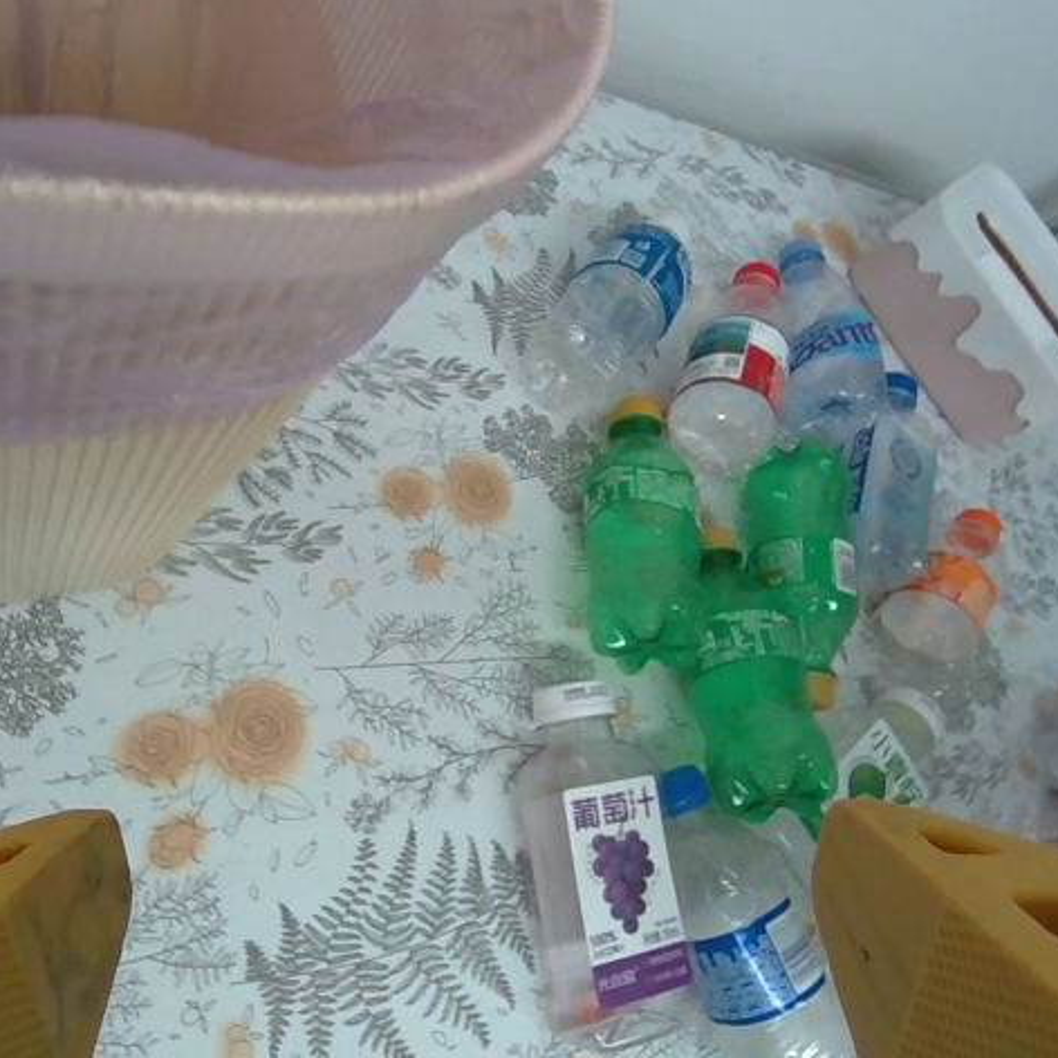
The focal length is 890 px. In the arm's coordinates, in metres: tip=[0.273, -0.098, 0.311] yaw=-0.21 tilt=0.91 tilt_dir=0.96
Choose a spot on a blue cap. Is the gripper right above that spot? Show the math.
Blue cap: pixel (682, 787)
Going straight down, the gripper lands at: (137, 864)
Offset right in the image ≈ 0.249 m
Offset up in the image ≈ 0.032 m
Image right, in the arm's axes = (cos(yaw), sin(yaw)) = (cos(-0.21), sin(-0.21)) = (0.978, -0.208)
Image up, in the arm's axes = (-sin(yaw), cos(yaw)) = (0.208, 0.978)
Move = offset right × image right + offset up × image up = 0.249 × (0.978, -0.208) + 0.032 × (0.208, 0.978) = (0.250, -0.020) m
Target = tip + move = (0.273, -0.098) + (0.250, -0.020) = (0.523, -0.118) m
Length of the move = √(0.250² + (-0.020)²) = 0.251 m
Lined up (within 0.02 m)? 0.251 ≥ 0.02, so no
